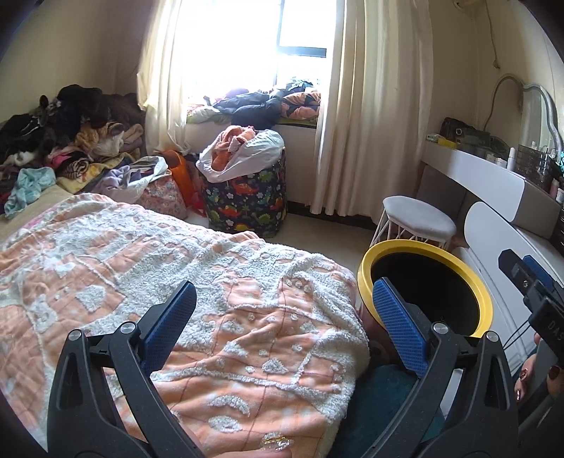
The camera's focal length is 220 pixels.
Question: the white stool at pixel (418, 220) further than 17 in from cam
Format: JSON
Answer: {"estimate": true}

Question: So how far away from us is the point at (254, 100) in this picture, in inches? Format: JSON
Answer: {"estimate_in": 53.3}

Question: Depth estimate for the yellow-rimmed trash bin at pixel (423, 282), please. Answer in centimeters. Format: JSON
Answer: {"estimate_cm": 39.9}

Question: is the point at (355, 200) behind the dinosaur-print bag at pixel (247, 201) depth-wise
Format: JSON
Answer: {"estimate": true}

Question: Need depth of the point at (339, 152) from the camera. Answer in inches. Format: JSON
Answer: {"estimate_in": 47.5}

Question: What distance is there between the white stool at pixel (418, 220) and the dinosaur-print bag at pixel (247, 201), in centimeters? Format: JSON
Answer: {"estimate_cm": 84.9}

